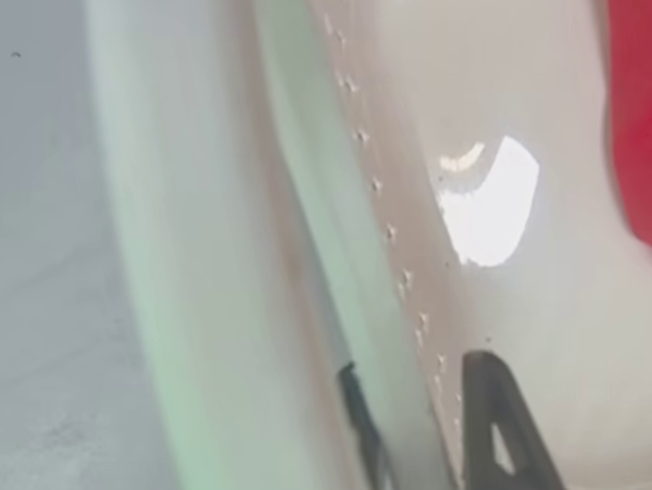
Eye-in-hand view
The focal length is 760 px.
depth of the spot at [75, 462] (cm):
26.1
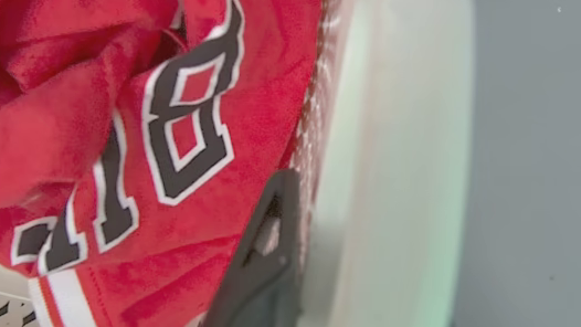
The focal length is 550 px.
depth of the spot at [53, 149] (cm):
14.0
